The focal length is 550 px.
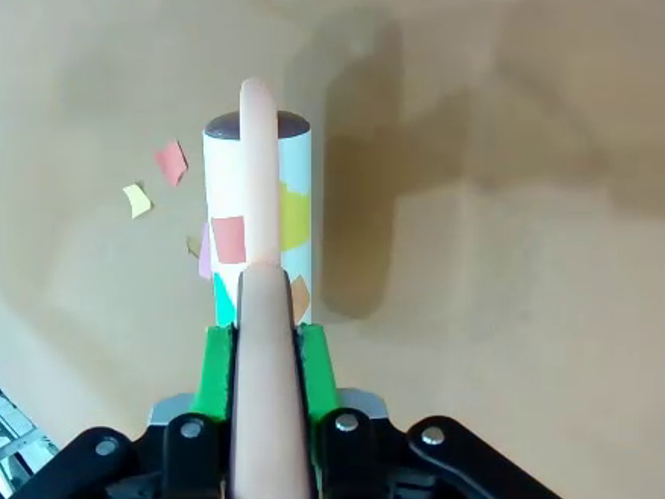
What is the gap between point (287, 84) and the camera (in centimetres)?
24.3

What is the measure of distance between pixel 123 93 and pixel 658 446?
0.344 metres

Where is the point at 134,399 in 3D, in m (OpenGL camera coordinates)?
(-0.168, -0.131, -0.439)

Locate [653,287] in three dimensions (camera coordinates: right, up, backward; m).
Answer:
(0.118, -0.014, -0.178)

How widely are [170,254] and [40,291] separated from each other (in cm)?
24.6

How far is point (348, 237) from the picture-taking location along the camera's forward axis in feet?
0.827

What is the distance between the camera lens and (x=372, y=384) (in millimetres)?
273

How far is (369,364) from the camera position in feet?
0.888

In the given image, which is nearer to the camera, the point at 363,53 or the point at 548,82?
the point at 548,82

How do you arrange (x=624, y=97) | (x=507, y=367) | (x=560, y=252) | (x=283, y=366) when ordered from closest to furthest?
(x=283, y=366) → (x=624, y=97) → (x=560, y=252) → (x=507, y=367)

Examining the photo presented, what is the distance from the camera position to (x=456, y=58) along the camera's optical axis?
7.67 inches

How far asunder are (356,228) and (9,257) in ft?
1.463

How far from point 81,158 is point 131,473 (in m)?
0.318

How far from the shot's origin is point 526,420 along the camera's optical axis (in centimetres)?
22.7

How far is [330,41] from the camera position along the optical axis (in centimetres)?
22.3

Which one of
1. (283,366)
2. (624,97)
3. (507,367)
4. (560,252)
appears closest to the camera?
(283,366)

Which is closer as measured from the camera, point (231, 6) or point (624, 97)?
point (624, 97)

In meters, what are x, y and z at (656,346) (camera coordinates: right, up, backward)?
(0.125, -0.037, -0.183)

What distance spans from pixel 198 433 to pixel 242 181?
0.341 feet

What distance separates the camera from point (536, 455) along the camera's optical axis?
0.230 m

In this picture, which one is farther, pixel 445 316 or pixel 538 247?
pixel 445 316

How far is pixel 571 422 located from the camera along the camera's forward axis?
0.214m

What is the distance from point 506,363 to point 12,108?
433 mm
